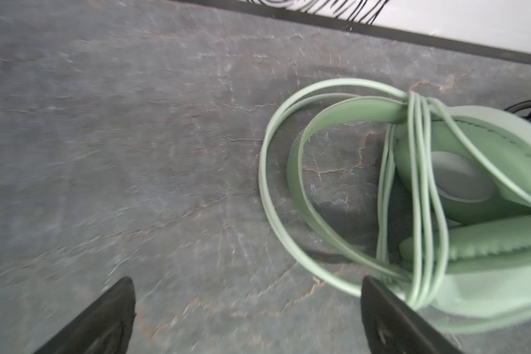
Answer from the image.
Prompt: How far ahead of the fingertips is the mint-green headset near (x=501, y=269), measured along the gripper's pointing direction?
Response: Looks like 3.7 centimeters.

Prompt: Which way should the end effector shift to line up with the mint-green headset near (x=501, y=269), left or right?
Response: My answer: right.

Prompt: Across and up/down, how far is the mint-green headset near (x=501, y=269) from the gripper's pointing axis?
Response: Move 15.5 centimeters right and 3.8 centimeters down.

